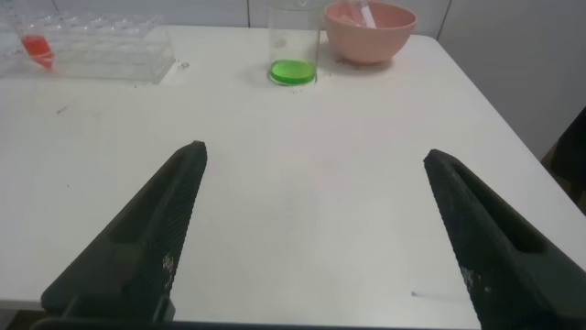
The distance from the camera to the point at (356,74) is 483 mm.
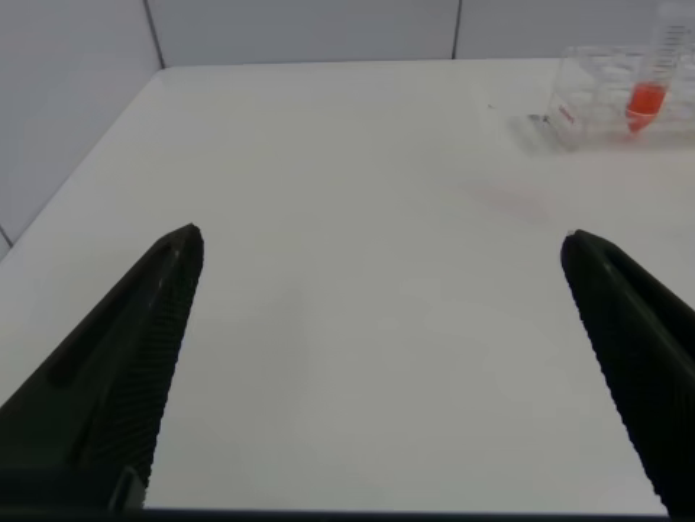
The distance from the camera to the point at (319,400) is 261 mm.
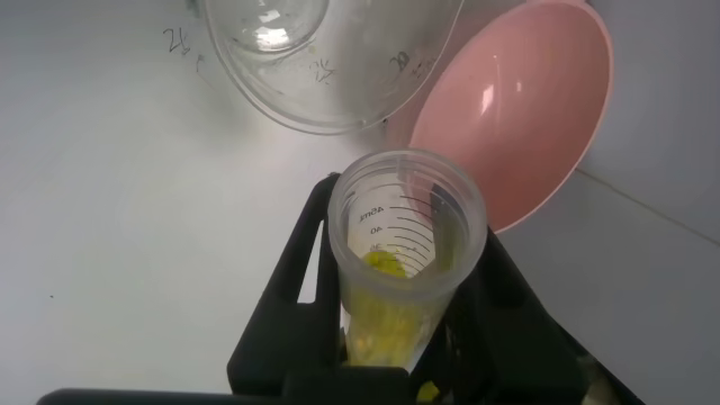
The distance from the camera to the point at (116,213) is 219 mm.
